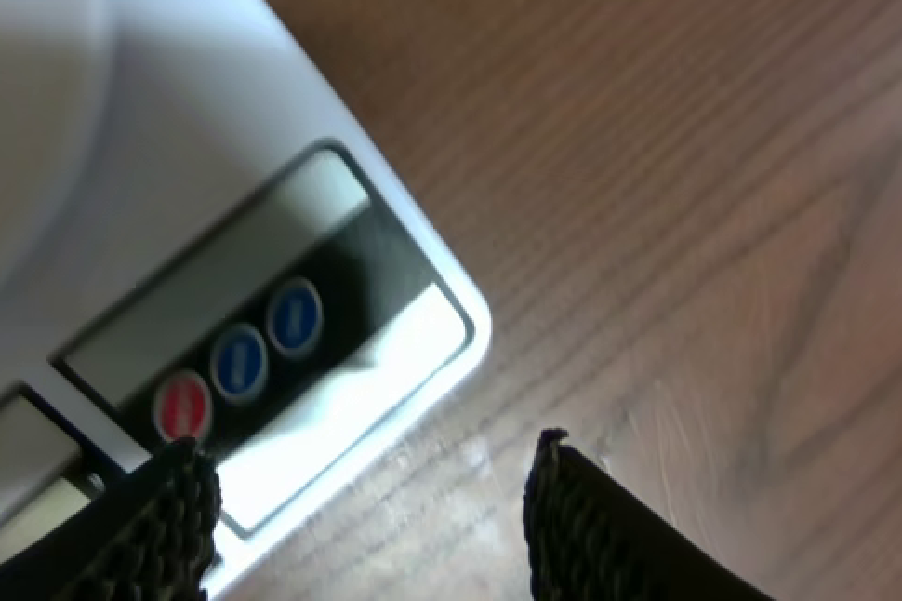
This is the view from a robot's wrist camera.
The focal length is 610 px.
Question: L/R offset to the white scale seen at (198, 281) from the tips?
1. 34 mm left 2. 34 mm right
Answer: 1

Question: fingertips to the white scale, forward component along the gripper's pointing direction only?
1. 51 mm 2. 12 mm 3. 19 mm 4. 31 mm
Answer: 4

